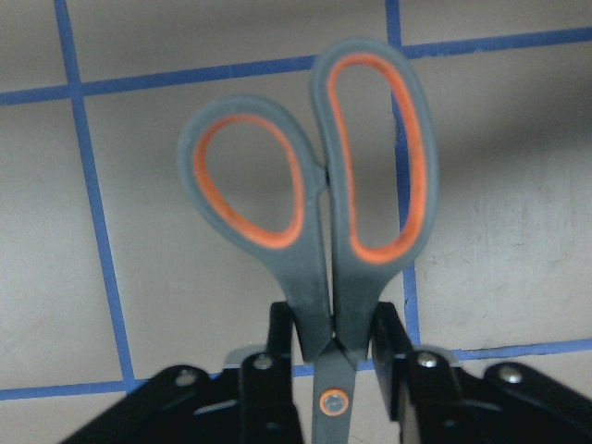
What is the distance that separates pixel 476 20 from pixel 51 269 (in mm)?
382

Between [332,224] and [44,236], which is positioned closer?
[332,224]

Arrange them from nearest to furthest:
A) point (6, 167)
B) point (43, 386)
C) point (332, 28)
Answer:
point (332, 28), point (6, 167), point (43, 386)

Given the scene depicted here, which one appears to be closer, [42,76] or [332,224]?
[332,224]

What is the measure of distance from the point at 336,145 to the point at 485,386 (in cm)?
7.8

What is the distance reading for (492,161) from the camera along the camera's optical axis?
1.085 feet

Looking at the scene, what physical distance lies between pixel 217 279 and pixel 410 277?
15.5 centimetres

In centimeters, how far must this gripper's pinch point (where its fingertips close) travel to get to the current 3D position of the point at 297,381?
22.9

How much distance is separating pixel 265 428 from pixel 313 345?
0.07 m

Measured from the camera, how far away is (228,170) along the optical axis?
1.100ft

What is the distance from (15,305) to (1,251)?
0.05m

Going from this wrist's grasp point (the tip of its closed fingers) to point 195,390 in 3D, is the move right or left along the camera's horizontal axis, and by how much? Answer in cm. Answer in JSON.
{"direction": "left", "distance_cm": 3.7}

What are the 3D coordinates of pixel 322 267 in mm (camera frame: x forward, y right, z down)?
(140, 6, 15)

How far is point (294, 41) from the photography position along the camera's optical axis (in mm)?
318

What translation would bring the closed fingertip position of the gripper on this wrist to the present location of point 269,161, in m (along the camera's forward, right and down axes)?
(0.175, -0.038, -0.085)

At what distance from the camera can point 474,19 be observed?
0.31 meters

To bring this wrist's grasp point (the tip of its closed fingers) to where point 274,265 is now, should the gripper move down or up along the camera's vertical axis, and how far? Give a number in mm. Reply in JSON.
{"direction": "up", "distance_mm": 25}

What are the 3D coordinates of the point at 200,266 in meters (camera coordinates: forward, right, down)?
(0.349, -0.083, 0.037)

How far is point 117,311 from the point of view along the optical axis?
358 millimetres

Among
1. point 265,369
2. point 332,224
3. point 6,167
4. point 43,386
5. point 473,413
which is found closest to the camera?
point 473,413

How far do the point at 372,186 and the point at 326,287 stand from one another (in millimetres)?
204

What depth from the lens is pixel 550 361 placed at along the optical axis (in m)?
0.36

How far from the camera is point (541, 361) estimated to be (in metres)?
0.36

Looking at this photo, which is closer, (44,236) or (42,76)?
(42,76)

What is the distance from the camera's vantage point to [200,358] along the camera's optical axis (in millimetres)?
363

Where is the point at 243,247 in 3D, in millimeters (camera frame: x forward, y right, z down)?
(138, -19, 8)

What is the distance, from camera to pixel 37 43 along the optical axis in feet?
1.05
